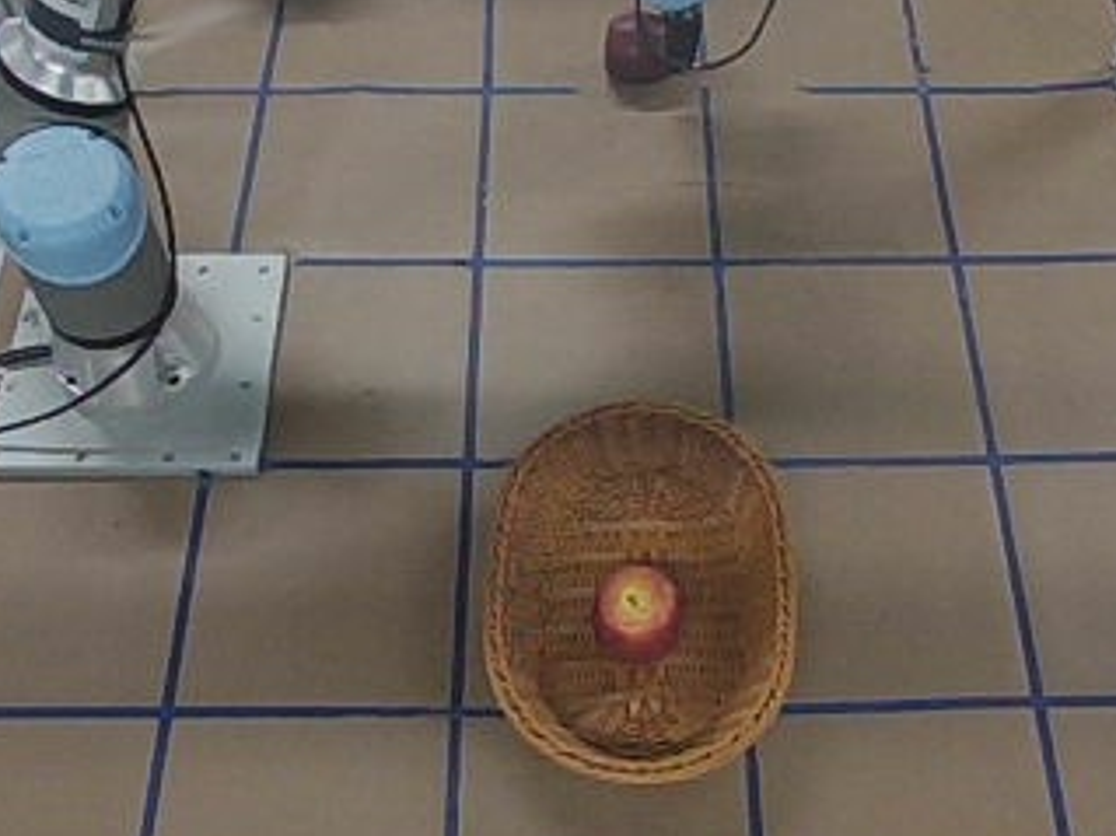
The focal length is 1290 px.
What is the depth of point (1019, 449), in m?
1.185
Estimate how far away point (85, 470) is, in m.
1.177
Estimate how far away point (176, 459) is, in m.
1.179
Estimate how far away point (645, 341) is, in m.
1.252
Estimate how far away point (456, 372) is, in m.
1.234
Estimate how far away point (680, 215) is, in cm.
133.5
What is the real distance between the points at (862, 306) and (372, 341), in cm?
48.1
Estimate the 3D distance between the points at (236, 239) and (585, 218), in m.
0.359
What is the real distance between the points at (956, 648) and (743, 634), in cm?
18.3
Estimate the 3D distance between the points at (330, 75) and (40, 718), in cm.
78.0
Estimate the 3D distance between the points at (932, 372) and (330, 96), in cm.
71.8
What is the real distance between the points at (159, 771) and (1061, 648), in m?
0.752
